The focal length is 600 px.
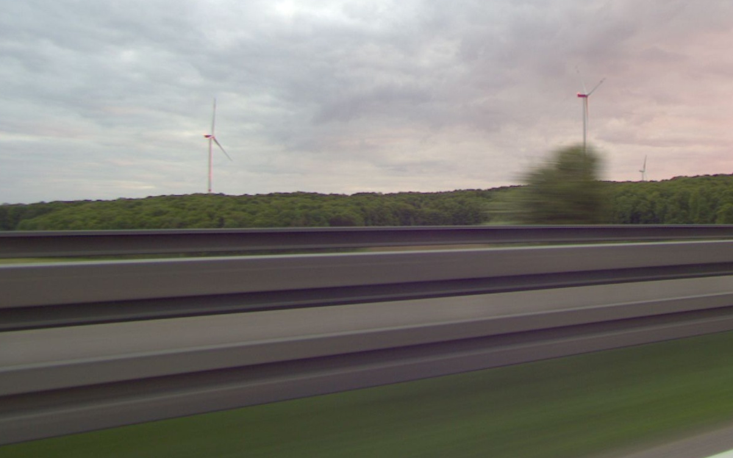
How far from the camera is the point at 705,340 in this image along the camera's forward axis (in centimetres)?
518

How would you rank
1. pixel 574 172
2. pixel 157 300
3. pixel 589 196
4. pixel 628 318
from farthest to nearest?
1. pixel 574 172
2. pixel 589 196
3. pixel 628 318
4. pixel 157 300

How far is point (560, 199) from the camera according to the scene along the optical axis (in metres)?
25.8

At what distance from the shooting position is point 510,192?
90.0 ft

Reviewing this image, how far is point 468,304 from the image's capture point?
901 cm

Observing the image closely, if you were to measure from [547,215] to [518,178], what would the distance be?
2228mm

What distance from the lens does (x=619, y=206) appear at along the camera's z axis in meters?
26.4

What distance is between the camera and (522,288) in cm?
624

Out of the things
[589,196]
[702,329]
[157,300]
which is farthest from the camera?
[589,196]

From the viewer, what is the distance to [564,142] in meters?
28.8

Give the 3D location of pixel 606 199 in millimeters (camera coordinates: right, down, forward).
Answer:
(10846, -1258, 25812)

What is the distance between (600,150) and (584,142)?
0.86 metres

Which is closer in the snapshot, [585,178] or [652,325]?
[652,325]

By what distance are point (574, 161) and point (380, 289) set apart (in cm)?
2493

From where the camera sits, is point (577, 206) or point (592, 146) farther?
point (592, 146)

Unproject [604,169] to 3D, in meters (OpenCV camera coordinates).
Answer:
(11.53, -2.77, 27.72)

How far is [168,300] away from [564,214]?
24.3 metres

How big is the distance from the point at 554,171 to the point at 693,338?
77.4 ft

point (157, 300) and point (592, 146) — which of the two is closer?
point (157, 300)

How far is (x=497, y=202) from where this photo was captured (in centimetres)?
2764

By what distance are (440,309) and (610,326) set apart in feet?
14.9

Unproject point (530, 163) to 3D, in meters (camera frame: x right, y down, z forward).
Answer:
(7.52, -2.88, 26.51)

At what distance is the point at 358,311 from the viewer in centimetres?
839
